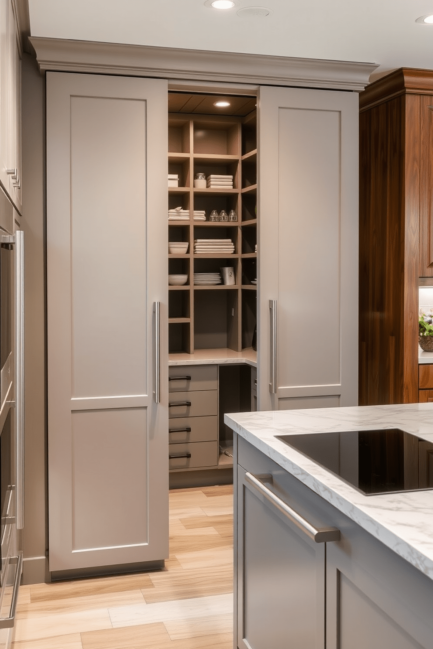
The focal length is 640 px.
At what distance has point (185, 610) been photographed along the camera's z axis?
2762mm

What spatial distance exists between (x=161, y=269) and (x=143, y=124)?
69 centimetres

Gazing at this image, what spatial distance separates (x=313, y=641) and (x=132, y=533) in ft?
5.62

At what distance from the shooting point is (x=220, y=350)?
16.2ft

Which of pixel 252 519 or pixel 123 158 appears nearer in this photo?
pixel 252 519

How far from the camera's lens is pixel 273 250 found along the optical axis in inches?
127

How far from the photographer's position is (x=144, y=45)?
9.60 ft

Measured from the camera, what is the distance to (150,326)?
310 centimetres

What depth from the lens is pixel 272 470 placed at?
6.02 feet

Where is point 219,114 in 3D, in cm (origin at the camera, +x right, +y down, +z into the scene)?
(2, -155, 473)

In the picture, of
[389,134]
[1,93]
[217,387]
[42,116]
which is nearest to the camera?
[1,93]

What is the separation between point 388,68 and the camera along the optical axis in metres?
3.33

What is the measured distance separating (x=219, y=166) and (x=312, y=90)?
1.86 m

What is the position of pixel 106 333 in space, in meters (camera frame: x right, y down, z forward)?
(-0.52, 0.04, 3.04)

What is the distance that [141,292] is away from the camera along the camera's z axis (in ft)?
10.1

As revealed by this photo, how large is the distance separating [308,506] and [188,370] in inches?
113

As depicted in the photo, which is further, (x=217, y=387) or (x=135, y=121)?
(x=217, y=387)

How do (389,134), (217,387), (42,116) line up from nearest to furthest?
1. (42,116)
2. (389,134)
3. (217,387)

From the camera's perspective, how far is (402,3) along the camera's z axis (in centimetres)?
250

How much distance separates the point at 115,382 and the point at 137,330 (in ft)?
0.89

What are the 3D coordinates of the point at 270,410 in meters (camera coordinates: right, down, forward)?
(0.27, 0.43, 3.23)

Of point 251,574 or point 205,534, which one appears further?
point 205,534

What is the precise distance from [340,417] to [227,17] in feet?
5.47
